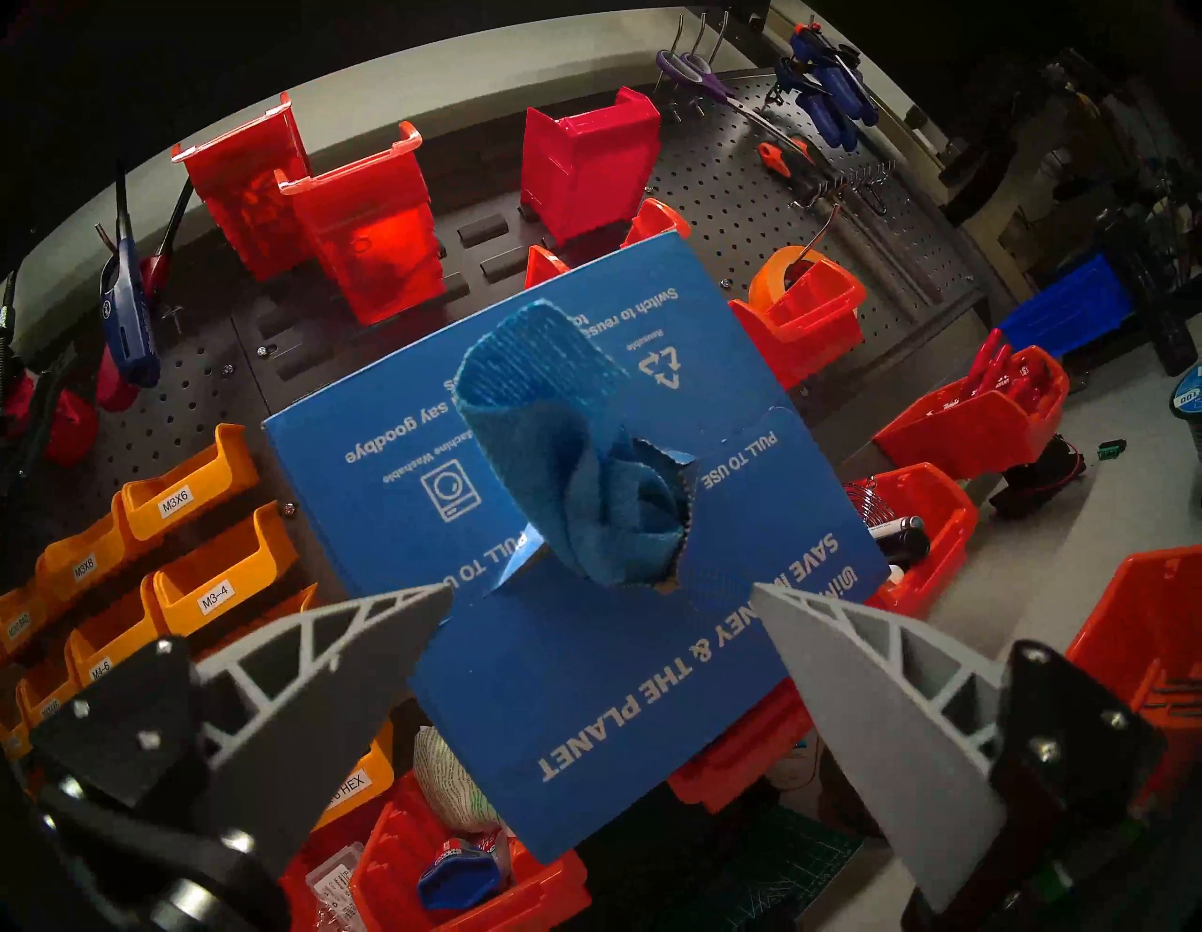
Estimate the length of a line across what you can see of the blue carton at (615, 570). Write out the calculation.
Actual size ~ 17.8 cm
Opposite edges: (460, 321), (718, 735)
Size in pixels = sqrt((718 - 460)**2 + (735 - 321)**2) = 488 px
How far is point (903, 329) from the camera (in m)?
0.545
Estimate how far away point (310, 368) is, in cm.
39.5
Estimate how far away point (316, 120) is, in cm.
59.8
